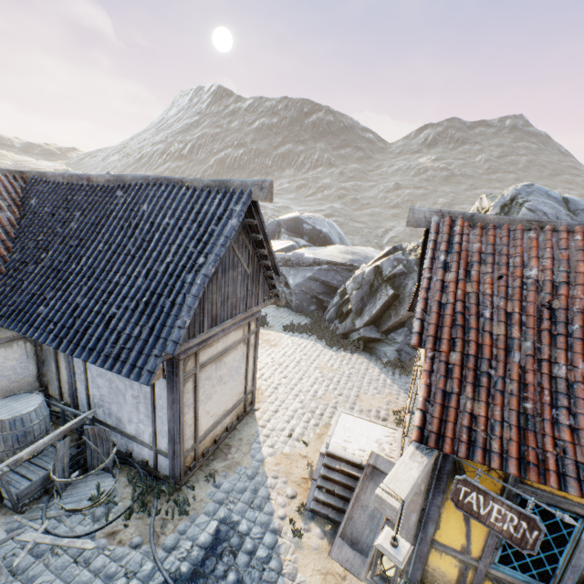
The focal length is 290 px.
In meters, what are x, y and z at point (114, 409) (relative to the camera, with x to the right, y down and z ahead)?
(-3.84, 2.54, 6.32)

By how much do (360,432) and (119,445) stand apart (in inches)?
217

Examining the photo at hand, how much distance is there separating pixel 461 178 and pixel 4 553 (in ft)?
294

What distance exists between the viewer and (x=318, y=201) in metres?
62.9

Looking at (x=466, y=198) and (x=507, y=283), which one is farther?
(x=466, y=198)

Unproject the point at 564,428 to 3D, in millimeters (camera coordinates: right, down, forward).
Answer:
(3230, 1618, 3463)

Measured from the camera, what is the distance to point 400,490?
10.0ft

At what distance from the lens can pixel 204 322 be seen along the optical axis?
575cm

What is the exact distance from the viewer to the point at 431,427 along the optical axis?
371 cm

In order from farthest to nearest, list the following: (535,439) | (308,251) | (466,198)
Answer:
(466,198)
(308,251)
(535,439)

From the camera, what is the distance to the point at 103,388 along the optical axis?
6.31 meters

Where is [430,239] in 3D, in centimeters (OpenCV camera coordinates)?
(237, -90, 501)

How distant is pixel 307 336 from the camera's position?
45.8 ft

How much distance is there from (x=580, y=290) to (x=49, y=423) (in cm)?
1017

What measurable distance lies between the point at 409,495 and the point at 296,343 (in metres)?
10.0

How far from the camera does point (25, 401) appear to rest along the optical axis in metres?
6.24

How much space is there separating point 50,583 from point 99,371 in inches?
130

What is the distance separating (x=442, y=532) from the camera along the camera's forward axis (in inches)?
169

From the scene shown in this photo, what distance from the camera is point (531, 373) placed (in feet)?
12.4

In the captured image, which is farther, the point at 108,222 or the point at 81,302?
the point at 108,222

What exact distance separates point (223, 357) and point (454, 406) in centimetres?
464

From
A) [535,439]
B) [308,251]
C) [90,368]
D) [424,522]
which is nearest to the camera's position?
[535,439]
